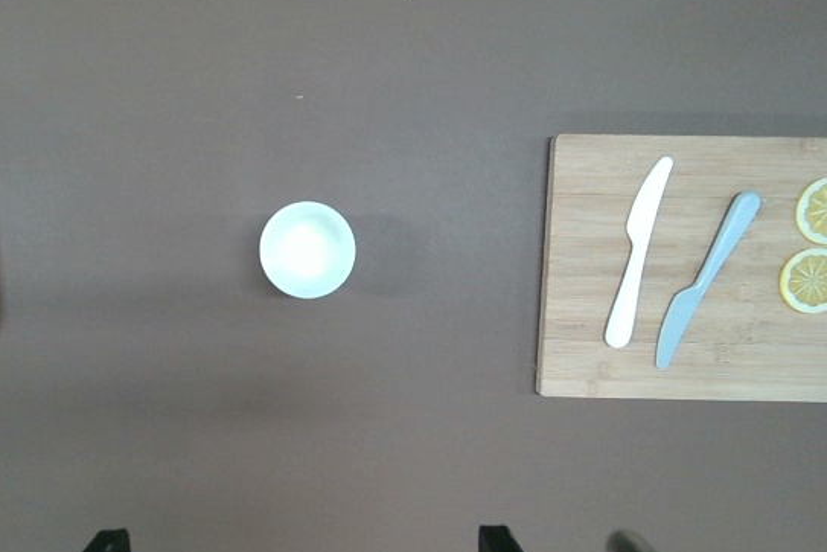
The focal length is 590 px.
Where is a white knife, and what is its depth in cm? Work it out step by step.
Location: (641, 215)
Edges: (612, 347), (657, 160)
Apparent span = √((657 - 612)² + (347 - 160)²) = 192 px
True span ≈ 17.0 cm
Depth = focal length × true span / apparent span = 590 × 17.0 / 192 = 52.2 cm
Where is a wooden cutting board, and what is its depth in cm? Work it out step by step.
Location: (747, 348)
Edges: (681, 397), (686, 138)
Apparent span = √((686 - 681)² + (397 - 138)²) = 259 px
True span ≈ 23.5 cm
Depth = focal length × true span / apparent span = 590 × 23.5 / 259 = 53.5 cm
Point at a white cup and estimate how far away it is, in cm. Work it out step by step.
Location: (306, 246)
Edges: (259, 250), (355, 250)
Apparent span = 355 - 259 = 96 px
True span ≈ 7.7 cm
Depth = focal length × true span / apparent span = 590 × 7.7 / 96 = 47.3 cm
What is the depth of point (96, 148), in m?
0.541
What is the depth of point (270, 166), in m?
0.540
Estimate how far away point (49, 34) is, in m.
0.528
